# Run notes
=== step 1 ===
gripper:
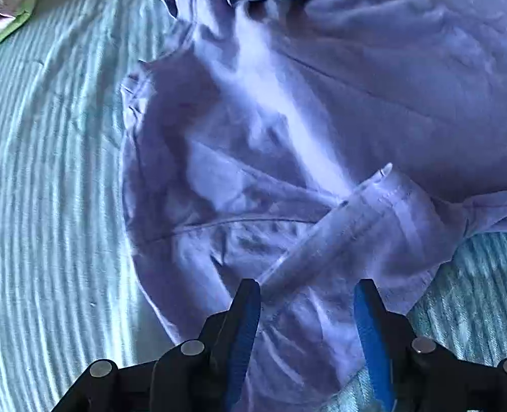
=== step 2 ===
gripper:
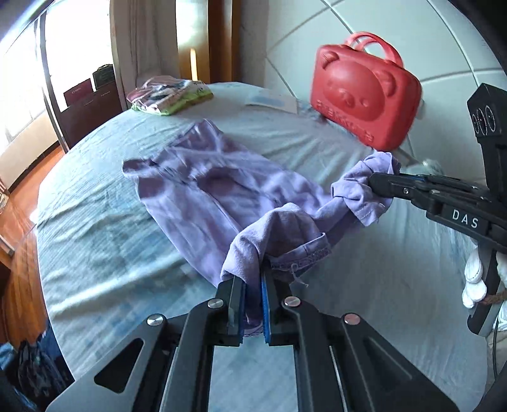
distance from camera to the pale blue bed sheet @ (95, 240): 227 mm
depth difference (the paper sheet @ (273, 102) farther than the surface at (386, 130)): 206 mm
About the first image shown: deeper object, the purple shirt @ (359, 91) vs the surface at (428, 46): the surface at (428, 46)
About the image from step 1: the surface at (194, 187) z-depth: 156 mm
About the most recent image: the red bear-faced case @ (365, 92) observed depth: 321 mm
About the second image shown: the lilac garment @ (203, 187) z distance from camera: 287 mm
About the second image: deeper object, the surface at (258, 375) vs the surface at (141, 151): the surface at (141, 151)
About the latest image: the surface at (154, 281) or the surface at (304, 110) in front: the surface at (154, 281)
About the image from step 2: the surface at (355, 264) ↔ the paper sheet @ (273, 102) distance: 531 mm
